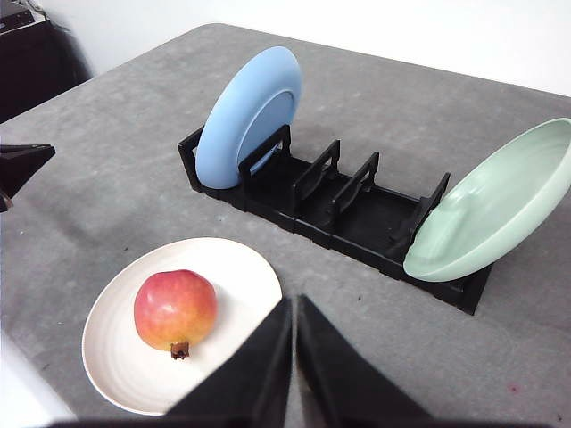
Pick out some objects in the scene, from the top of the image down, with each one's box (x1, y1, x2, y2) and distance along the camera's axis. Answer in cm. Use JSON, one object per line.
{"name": "blue plate", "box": [196, 46, 302, 189], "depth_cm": 44.8}
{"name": "light green plate", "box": [403, 119, 571, 282], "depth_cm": 41.3}
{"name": "black dish rack", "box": [178, 125, 492, 315], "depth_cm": 50.1}
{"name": "white plate", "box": [82, 238, 282, 416], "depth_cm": 38.7}

